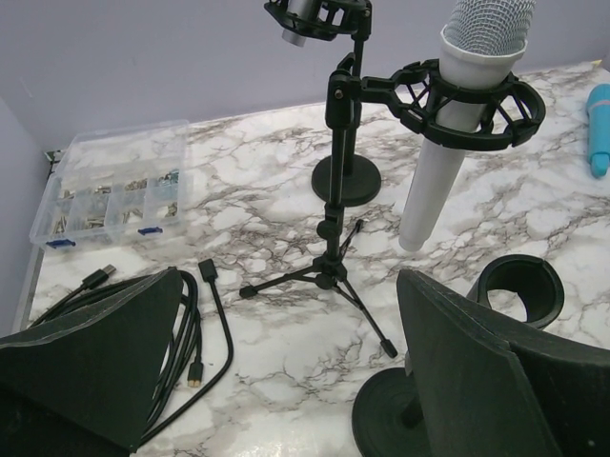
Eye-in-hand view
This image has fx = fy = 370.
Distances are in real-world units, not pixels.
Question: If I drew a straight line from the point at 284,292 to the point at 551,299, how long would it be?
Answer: approximately 32.0 cm

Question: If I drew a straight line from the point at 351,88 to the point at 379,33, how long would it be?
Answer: approximately 50.3 cm

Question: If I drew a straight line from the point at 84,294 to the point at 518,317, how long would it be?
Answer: approximately 54.0 cm

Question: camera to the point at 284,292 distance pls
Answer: approximately 47.8 cm

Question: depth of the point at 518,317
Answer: approximately 45.1 cm

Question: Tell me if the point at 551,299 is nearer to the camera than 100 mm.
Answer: no

